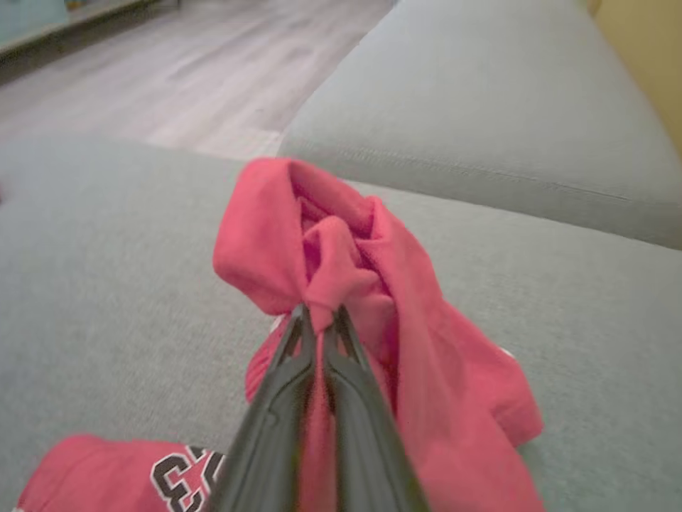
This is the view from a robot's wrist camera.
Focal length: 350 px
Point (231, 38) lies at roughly 2036 millimeters from the camera.
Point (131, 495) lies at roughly 134 millimeters from the camera.
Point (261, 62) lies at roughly 1746 millimeters from the camera.
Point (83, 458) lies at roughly 140 millimeters from the camera.
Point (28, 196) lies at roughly 330 millimeters from the camera.
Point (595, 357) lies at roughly 218 millimeters from the camera.
